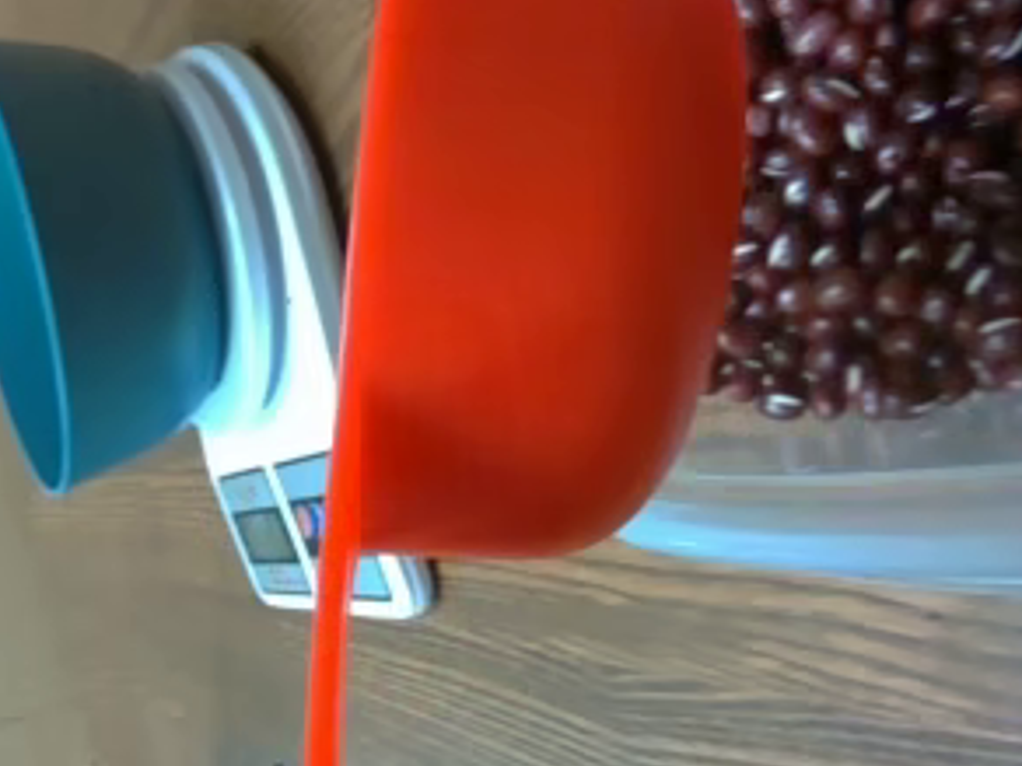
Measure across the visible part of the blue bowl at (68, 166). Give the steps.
Real size ≈ 13.8 cm
Edge pixels: (39, 46), (140, 450)
Size in pixels = √((140 - 39)² + (450 - 46)²) = 416 px
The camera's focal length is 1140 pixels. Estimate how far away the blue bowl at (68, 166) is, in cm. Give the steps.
Distance = focal length × real size / size in pixels = 1140 × 13.8 / 416 = 37.8 cm
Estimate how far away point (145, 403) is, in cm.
38.6
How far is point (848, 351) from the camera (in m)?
0.167
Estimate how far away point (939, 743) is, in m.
0.214
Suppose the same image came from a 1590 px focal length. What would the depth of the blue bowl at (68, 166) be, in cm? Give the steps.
Distance = focal length × real size / size in pixels = 1590 × 13.8 / 416 = 52.7 cm
